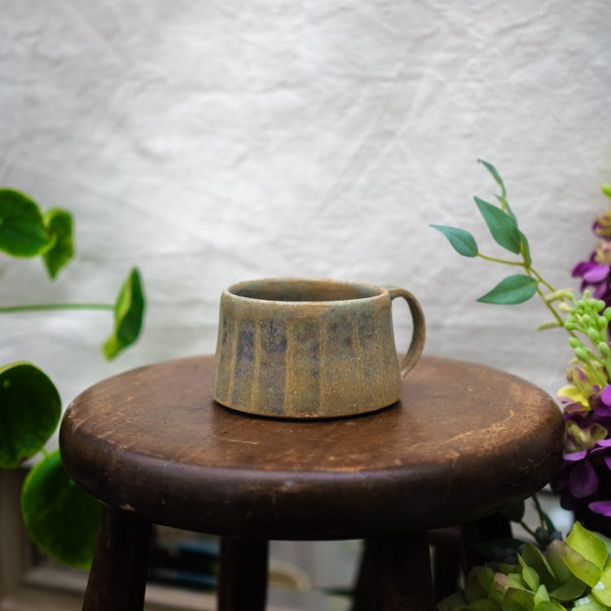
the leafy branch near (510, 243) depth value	64cm.
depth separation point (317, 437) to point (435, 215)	23cm.
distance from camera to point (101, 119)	84cm.
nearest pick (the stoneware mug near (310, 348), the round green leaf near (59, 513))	The stoneware mug.
